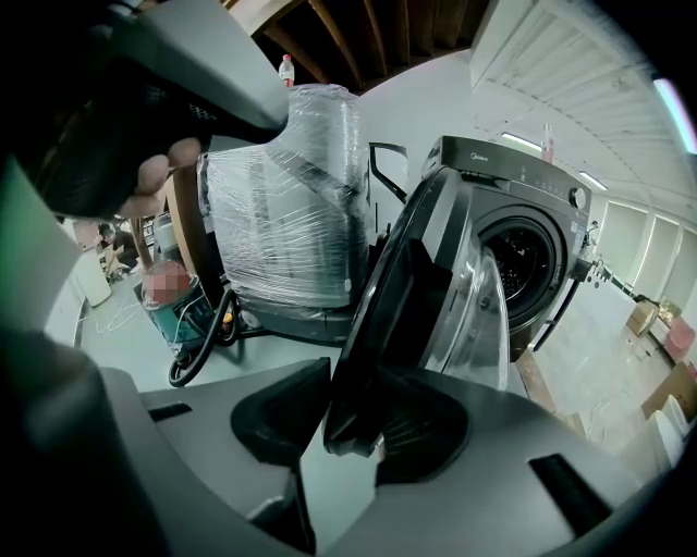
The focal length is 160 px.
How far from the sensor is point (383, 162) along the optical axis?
106.1 centimetres

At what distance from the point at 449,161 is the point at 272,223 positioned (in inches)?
22.45

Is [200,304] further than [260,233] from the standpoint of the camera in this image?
Yes

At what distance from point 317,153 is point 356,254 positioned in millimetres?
375

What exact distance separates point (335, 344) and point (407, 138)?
74.89 inches

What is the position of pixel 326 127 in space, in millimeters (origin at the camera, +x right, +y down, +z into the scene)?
(-81, -477, 402)

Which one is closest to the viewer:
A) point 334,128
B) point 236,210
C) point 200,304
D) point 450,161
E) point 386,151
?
point 450,161

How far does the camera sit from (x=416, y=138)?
4.167 feet

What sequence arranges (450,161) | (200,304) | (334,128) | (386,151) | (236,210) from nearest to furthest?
(450,161) → (334,128) → (236,210) → (200,304) → (386,151)

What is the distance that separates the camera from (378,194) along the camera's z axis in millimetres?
1162

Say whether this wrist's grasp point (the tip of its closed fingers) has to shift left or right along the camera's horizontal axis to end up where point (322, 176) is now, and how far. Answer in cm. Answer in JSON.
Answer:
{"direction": "left", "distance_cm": 8.5}

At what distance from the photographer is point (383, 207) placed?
119.9 centimetres

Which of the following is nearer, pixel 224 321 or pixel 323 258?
pixel 323 258

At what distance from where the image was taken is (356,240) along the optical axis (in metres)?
0.608

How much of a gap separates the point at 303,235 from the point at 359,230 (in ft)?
0.704

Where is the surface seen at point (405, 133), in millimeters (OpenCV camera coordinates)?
(529, -1454, 1261)

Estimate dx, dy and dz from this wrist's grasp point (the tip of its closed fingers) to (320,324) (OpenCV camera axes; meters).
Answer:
(-0.129, 0.141, 0.588)

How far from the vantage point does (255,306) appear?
723mm

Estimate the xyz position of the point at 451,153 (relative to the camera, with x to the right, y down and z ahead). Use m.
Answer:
(0.263, -0.335, 0.332)

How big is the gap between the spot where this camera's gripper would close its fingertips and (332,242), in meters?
0.481

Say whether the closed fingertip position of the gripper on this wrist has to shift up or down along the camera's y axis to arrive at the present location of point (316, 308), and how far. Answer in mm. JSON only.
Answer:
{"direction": "down", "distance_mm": 63}

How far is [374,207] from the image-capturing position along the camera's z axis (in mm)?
1205

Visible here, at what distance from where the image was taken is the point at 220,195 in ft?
1.654

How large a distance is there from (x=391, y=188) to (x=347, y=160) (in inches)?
30.92

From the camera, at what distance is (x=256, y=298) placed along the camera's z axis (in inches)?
27.33

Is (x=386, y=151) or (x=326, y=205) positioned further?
(x=386, y=151)

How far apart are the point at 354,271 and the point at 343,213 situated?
227 millimetres
